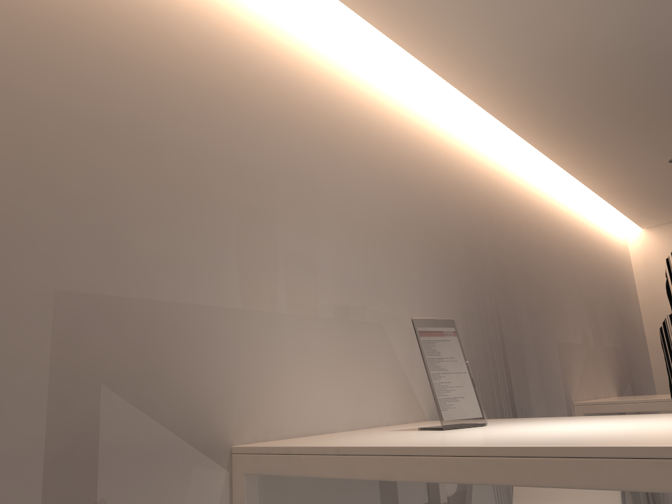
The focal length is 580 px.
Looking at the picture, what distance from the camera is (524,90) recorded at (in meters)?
2.85

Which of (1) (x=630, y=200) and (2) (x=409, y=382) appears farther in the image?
(1) (x=630, y=200)

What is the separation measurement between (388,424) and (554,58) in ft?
5.73

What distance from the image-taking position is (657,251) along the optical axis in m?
5.47

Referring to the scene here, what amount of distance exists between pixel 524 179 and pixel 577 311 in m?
1.03

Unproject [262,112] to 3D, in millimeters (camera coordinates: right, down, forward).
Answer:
(-241, -455, 1900)

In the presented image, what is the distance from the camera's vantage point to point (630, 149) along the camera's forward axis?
12.0 feet

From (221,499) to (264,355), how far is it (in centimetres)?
40

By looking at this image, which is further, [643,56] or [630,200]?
[630,200]

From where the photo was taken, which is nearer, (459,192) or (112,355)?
(112,355)

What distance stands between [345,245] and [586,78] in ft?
5.11

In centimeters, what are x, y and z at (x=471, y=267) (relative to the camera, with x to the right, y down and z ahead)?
(67, 8, 287)

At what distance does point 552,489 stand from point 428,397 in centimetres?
56

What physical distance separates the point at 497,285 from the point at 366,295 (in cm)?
119

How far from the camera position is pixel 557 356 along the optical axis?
353 cm

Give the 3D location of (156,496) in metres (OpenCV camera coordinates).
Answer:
(-0.41, 0.56, 1.34)

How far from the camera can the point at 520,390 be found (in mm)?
3017

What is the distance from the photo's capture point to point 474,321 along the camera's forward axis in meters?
2.77

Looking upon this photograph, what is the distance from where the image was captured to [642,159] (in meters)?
3.83

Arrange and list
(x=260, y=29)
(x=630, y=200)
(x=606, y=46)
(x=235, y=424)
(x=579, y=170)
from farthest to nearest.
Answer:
(x=630, y=200), (x=579, y=170), (x=606, y=46), (x=260, y=29), (x=235, y=424)

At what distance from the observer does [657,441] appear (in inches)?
38.3

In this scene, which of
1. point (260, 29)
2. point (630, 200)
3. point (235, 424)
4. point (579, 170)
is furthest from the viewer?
point (630, 200)

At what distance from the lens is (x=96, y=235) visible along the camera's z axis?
4.46ft
